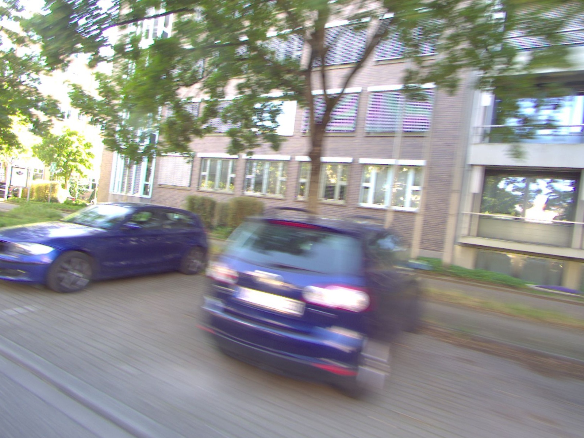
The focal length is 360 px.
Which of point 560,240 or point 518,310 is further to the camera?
point 560,240

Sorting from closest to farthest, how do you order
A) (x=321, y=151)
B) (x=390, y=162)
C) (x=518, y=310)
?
1. (x=518, y=310)
2. (x=321, y=151)
3. (x=390, y=162)

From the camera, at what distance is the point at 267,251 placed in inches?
126

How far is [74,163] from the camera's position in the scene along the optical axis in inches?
1460

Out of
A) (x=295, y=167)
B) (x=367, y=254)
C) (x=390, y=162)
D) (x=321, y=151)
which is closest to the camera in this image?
(x=367, y=254)

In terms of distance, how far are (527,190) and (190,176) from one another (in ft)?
63.1

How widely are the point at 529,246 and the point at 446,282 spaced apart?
587 centimetres

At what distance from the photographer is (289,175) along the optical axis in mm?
20642

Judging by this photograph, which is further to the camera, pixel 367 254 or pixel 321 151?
pixel 321 151

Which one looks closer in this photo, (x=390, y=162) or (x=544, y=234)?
(x=544, y=234)

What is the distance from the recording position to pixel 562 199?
14.5 meters

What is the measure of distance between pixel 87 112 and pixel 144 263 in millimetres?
8343

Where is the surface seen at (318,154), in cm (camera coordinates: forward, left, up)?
(909, -68, 155)

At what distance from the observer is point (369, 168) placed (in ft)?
60.9

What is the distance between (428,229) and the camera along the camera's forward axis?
16.7 m

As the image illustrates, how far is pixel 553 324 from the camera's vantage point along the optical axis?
21.1ft

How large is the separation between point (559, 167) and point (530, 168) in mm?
1313

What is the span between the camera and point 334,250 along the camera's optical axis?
3.05 metres

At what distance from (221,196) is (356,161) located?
909 cm

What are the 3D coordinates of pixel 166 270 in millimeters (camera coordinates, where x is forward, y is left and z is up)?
(6987, 2419, -963)

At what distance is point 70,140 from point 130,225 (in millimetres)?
36006

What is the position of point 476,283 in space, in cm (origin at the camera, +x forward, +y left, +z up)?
(1059, -548, -183)

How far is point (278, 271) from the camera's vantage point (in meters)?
3.10
